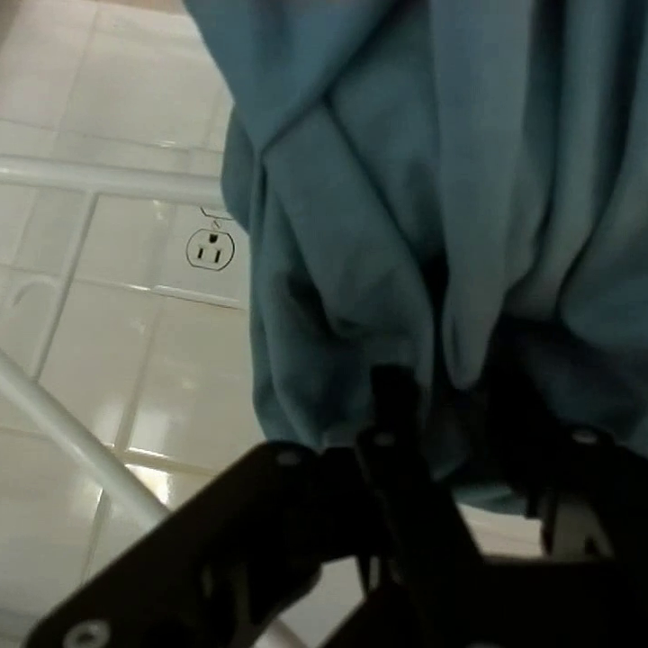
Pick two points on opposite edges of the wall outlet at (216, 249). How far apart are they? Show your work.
Physical size: about 3.4 cm
Edges: (187, 245), (234, 253)
Size in pixels = sqrt((234 - 187)^2 + (253 - 245)^2) = 48 px
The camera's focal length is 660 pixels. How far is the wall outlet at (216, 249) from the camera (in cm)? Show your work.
Depth = focal length * physical size / size in pixels = 660 * 3.4 / 48 = 46.8 cm
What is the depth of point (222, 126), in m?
0.490
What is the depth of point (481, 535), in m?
0.427
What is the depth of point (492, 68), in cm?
12.3
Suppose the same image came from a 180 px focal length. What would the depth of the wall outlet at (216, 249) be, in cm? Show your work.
Depth = focal length * physical size / size in pixels = 180 * 3.4 / 48 = 12.8 cm
